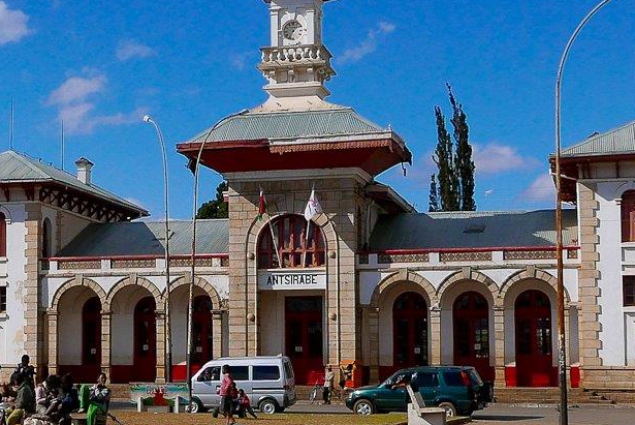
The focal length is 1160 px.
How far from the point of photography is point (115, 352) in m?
52.4

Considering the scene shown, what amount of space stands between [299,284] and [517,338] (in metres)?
9.34

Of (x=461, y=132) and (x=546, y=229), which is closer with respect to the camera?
(x=546, y=229)

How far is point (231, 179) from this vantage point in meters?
50.0

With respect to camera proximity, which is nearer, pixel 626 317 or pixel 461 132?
pixel 626 317

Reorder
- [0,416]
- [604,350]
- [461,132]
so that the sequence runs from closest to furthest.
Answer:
[0,416], [604,350], [461,132]

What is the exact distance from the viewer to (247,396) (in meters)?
33.8

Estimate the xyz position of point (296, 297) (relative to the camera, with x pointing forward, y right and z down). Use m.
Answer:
(50.14, -0.90, 3.67)

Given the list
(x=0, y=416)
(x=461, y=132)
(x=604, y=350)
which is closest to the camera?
(x=0, y=416)

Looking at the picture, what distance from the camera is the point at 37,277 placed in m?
51.9

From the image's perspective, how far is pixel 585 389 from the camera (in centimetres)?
4532

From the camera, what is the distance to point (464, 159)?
68258 millimetres

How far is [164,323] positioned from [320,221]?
8479mm

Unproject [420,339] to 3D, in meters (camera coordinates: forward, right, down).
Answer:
(49.62, 4.42, 5.44)

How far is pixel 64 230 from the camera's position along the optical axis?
5454 centimetres

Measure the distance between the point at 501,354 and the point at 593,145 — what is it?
9106 millimetres

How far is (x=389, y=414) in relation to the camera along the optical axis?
33.4 meters

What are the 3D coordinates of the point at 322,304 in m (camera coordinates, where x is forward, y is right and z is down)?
(49.55, 0.22, 3.94)

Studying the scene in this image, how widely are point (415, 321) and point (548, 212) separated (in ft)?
25.1

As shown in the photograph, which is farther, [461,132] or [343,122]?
[461,132]

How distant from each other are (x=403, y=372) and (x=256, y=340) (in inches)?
579

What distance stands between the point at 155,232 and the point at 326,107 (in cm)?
1021

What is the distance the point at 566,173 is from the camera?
4774cm
